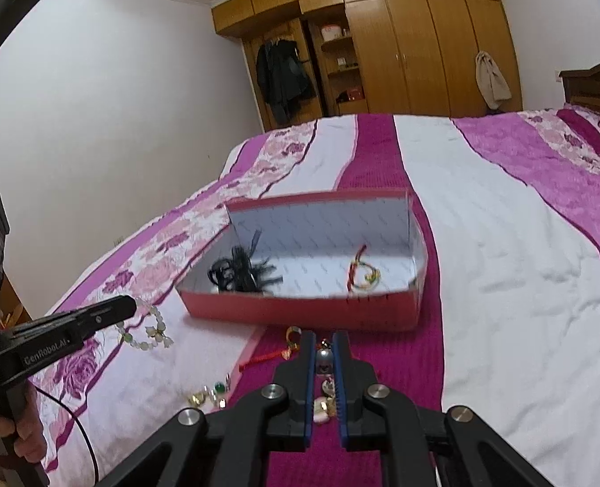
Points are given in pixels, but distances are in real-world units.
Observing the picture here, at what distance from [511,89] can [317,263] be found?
2.78 meters

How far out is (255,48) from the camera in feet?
8.98

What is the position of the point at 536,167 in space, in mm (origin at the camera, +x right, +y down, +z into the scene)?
(672, -246, 547)

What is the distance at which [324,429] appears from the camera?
162 millimetres

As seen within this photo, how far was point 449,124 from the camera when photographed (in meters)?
1.01

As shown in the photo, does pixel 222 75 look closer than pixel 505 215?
No

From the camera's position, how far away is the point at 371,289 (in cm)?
28.8

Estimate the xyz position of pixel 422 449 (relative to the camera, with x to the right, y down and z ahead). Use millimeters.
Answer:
(26, 44, 42)

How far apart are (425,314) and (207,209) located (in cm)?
65.3

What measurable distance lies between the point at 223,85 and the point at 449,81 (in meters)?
2.24

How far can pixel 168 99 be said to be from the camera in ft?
6.05

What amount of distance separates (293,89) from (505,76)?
2.19 metres

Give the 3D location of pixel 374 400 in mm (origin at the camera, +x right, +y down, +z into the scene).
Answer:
(20, 43, 64)

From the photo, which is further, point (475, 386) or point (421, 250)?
point (421, 250)

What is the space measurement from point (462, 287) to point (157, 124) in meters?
2.23

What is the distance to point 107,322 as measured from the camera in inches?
6.17

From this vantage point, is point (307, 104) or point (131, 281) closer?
point (131, 281)

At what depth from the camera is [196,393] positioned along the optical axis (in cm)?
21.5

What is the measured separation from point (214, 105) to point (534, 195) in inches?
107.05

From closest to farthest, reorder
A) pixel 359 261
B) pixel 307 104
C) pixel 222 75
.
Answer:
pixel 359 261, pixel 222 75, pixel 307 104

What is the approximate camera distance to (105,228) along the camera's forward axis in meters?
1.42

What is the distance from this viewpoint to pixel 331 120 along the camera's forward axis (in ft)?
4.10

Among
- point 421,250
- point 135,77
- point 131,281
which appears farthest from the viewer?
point 135,77
